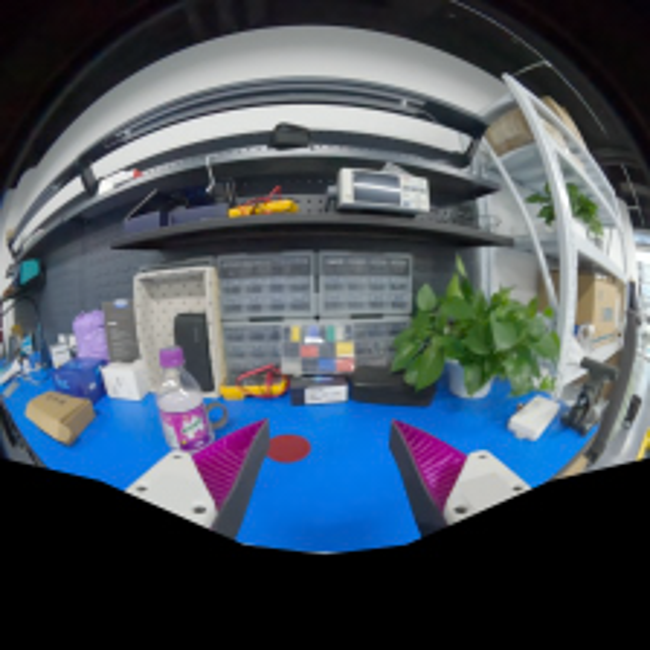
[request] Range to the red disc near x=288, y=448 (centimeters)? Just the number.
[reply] 43.3
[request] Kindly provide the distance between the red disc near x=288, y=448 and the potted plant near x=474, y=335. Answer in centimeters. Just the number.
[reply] 41.5
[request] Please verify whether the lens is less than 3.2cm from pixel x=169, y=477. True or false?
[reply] False.
